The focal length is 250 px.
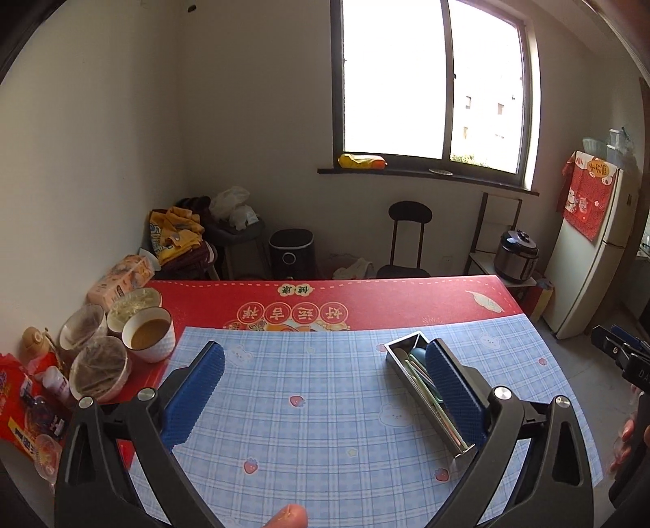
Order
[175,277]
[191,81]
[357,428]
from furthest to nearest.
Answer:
[191,81] → [175,277] → [357,428]

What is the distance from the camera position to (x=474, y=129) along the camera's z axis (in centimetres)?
120.1

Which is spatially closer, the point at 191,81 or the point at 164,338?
the point at 164,338

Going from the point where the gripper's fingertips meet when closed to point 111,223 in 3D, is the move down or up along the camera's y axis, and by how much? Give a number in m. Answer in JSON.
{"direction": "up", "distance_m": 0.209}

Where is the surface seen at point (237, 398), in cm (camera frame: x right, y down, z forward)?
(-16.7, 25.1, 42.4)

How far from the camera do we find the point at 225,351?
0.523 metres

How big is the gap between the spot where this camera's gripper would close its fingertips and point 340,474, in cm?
34.0

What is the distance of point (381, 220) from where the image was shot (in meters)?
1.377

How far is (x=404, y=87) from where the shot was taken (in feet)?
3.583

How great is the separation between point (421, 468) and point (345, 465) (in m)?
0.128

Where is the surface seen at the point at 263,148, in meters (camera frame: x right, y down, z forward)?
(-0.312, -0.639, 1.175)

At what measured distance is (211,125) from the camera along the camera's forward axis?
108.7 cm

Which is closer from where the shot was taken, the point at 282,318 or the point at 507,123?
the point at 282,318

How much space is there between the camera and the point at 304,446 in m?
0.348

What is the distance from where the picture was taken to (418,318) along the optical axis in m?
0.602

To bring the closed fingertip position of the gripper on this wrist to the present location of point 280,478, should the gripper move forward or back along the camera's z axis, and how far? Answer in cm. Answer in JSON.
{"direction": "forward", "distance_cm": 16.3}

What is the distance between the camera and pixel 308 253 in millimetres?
1275

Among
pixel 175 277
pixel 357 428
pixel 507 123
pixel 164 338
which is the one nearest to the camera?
pixel 357 428

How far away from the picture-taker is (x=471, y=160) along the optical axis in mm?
1315

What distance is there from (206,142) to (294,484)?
1.469 meters

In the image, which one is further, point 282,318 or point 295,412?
point 282,318

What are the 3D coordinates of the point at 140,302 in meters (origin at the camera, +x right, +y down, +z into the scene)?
(-0.555, 0.097, 0.608)

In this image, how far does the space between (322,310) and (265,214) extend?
2.925 ft

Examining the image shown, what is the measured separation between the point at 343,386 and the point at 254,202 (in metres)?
1.140

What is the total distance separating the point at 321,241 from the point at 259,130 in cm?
71.8

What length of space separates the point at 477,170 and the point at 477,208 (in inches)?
10.47

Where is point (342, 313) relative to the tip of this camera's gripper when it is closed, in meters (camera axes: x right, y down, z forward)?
(0.050, 0.076, 0.499)
